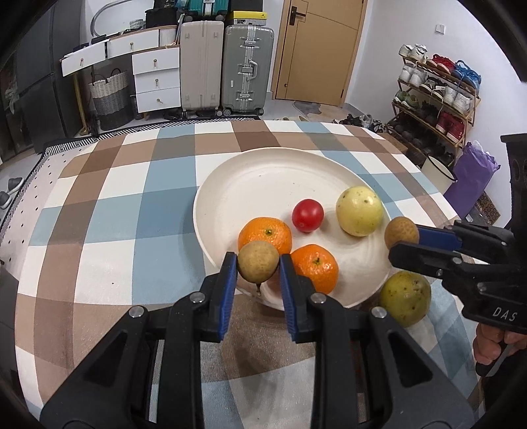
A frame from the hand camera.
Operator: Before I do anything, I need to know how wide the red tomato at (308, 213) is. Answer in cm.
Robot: around 2.9 centimetres
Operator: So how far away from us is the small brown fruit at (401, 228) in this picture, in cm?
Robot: around 11.4 centimetres
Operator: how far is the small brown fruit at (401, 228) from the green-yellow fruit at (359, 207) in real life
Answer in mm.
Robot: around 51 millimetres
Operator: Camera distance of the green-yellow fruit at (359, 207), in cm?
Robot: around 16.2 centimetres
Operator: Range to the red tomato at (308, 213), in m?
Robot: around 0.174 metres
